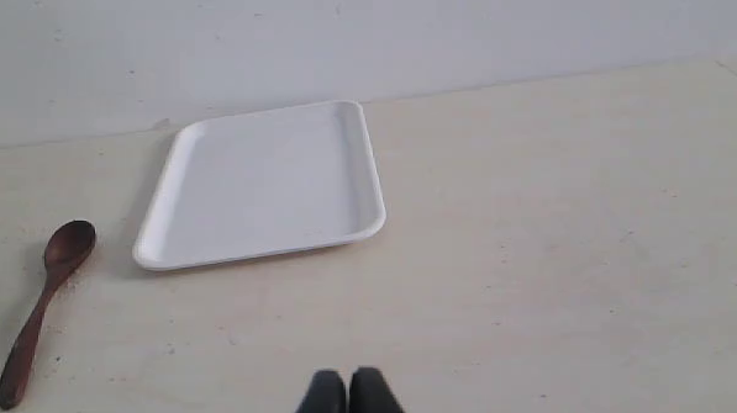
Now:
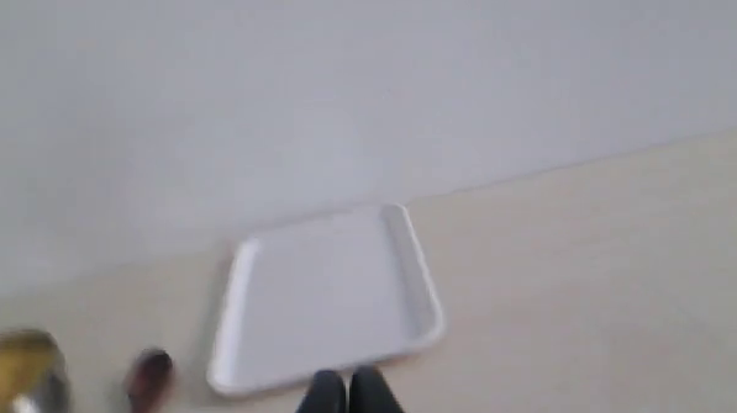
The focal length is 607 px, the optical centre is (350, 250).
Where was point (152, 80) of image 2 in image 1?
out of view
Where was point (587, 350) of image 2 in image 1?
[521, 255]
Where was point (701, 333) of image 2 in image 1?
[634, 247]
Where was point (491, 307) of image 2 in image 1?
[434, 209]
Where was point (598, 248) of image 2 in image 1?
[547, 163]
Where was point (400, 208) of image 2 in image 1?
[356, 107]
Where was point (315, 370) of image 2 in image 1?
[247, 253]
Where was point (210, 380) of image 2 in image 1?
[136, 255]
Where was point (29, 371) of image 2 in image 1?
out of view
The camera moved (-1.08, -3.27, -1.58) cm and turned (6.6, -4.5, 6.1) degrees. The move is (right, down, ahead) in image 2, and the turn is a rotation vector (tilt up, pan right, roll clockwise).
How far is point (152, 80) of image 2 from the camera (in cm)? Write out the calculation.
Same point in image 1: out of view, so can't triangulate
Estimated depth ~ 62.4 cm
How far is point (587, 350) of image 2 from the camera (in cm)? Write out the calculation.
Same point in image 1: (521, 255)
Lens distortion: small
With the camera's turn undone = (521, 255) rotated by (-6.6, 4.5, -6.1) degrees = (578, 305)
Shift in y = 305 - 350 = -45 px
Pixels from centre = 305 - 250 = 55 px
Depth = (focal length * move down - pixels from centre * move ahead) / shift = (607 * (-3.27) - 55 * (-1.58)) / (-45) = (-1984.89 - (-86.9)) / (-45) = -1897.99 / (-45) = 42.2 cm
